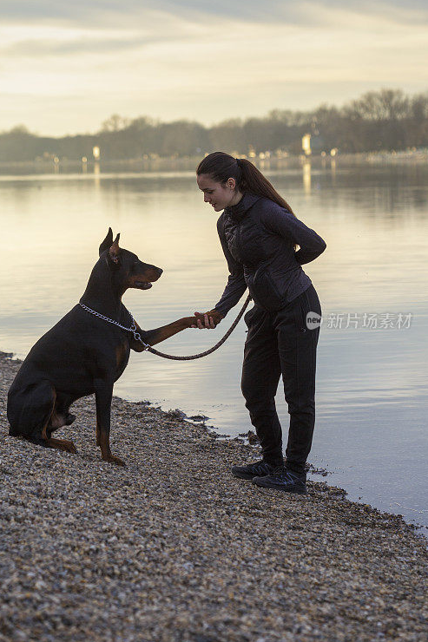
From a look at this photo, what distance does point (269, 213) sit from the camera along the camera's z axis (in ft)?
18.9

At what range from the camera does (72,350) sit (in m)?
6.18

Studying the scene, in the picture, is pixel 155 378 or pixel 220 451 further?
pixel 155 378

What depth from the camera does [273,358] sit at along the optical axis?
6248mm

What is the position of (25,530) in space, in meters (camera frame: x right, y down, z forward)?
(-0.98, 1.09, 4.56)

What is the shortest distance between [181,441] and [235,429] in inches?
33.1

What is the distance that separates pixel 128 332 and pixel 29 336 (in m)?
6.94

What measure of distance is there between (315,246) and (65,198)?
51.8 meters

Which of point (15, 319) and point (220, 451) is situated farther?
point (15, 319)

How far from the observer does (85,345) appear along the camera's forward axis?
6166 mm

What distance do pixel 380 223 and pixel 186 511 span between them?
24.4m

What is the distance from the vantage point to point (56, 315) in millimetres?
14305

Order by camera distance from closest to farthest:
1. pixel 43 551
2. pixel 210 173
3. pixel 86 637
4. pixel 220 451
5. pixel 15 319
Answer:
pixel 86 637, pixel 43 551, pixel 210 173, pixel 220 451, pixel 15 319

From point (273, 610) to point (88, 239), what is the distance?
79.2 ft

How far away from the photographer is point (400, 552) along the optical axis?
5458mm

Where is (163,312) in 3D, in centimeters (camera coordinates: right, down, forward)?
(-81, -13, 1413)

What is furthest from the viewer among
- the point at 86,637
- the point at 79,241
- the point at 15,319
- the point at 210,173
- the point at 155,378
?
the point at 79,241

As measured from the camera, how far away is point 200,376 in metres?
10.6

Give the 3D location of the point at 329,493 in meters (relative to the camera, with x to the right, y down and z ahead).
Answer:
(0.88, 1.31, 6.70)

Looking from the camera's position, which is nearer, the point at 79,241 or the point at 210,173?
the point at 210,173

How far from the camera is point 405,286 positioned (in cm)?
1607

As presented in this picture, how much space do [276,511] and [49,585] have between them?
2301 millimetres

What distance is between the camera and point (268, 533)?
5.33m
